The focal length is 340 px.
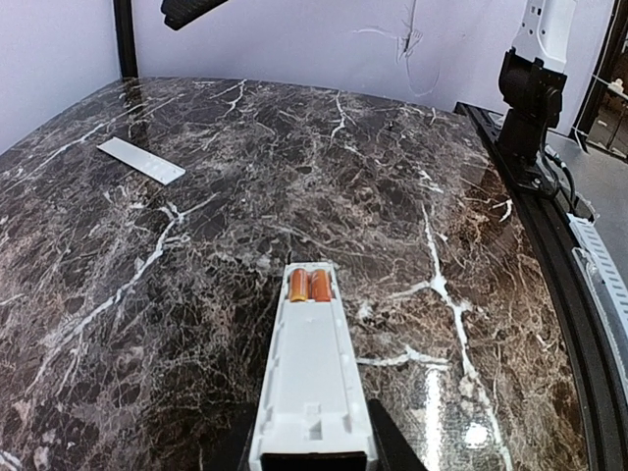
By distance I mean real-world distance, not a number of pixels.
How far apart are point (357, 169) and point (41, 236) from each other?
0.33m

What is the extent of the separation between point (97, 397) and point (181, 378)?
5.4 centimetres

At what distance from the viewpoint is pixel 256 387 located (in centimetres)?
17.5

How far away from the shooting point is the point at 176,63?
0.63 m

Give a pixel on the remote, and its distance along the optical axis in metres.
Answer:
(312, 383), 0.091 metres

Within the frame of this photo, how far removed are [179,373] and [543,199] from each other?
1.412 ft

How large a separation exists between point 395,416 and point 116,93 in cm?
64.3

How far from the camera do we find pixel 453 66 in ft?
1.81

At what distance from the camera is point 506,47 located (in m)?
0.50

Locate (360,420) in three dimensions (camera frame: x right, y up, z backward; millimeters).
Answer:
(14, -45, -74)

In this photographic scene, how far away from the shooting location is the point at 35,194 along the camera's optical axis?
11.29 inches

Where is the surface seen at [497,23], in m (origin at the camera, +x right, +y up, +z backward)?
(0.360, 0.403, -0.474)

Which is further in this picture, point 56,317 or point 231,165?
point 231,165

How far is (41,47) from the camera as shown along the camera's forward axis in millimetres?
392

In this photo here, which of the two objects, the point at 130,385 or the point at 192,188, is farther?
the point at 192,188

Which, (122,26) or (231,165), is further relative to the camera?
(122,26)

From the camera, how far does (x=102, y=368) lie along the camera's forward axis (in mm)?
169

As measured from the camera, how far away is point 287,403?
3.22 inches
